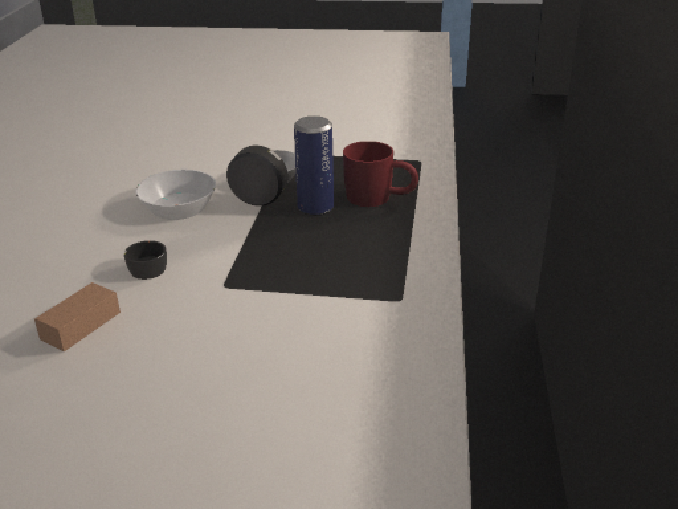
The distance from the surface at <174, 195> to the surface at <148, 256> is 176 mm.
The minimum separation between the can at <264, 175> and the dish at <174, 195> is 17 mm.
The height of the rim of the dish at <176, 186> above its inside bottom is 30 mm.
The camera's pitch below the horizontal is 32°.
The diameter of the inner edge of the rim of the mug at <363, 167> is 68 mm.
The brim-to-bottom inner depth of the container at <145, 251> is 22 mm.
